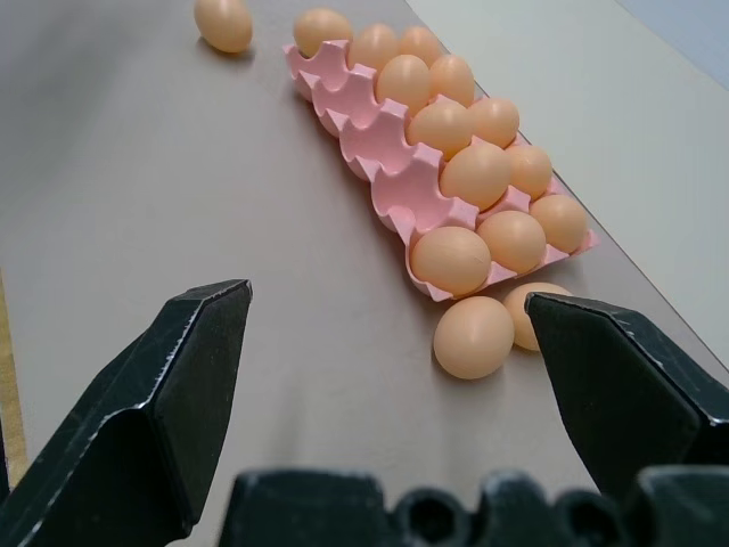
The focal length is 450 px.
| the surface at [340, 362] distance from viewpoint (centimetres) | 23 |
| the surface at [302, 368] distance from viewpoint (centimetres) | 22 |
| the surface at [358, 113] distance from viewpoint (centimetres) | 32 |
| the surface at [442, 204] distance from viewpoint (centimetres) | 27 |
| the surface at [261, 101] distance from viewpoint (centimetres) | 33 |
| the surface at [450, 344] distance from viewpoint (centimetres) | 22 |
